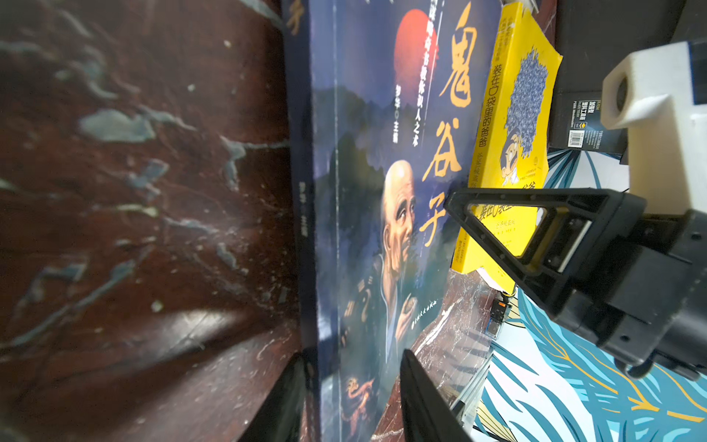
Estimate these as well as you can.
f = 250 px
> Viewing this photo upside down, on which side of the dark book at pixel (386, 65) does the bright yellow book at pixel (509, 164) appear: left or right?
left
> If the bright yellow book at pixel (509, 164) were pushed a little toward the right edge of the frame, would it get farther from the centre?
yes
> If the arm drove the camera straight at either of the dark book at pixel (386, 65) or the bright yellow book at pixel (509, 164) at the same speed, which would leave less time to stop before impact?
the dark book
